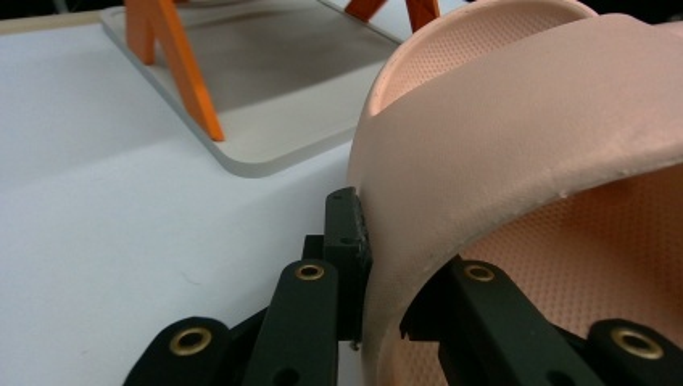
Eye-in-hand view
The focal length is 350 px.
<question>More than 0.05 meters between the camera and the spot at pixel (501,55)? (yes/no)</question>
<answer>yes</answer>
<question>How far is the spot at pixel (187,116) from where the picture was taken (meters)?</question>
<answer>0.228 meters</answer>
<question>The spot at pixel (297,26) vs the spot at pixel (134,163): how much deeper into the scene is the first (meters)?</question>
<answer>0.152 meters</answer>
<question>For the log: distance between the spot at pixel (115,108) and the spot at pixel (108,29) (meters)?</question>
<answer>0.114 meters</answer>
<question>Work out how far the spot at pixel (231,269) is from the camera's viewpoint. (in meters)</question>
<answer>0.168 meters</answer>
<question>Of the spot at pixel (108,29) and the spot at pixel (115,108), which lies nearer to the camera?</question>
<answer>the spot at pixel (115,108)</answer>
